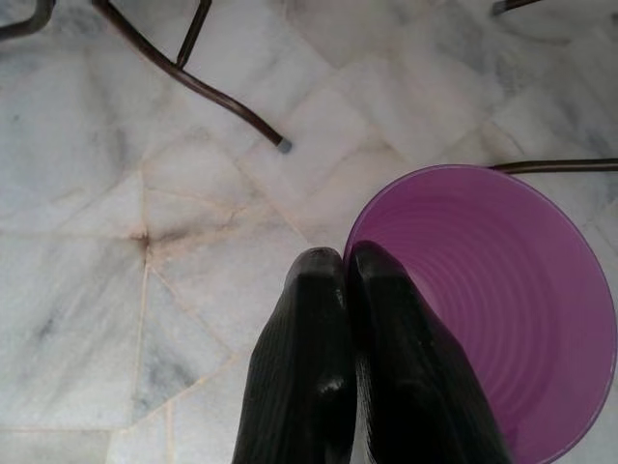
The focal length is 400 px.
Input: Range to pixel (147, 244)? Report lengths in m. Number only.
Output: 0.706
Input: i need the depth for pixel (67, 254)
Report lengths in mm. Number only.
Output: 696
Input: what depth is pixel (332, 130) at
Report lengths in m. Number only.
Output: 0.798
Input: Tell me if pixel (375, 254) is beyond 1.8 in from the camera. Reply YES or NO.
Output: YES.
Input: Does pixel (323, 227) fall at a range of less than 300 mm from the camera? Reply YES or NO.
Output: NO.
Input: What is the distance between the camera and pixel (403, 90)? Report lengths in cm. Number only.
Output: 83.2
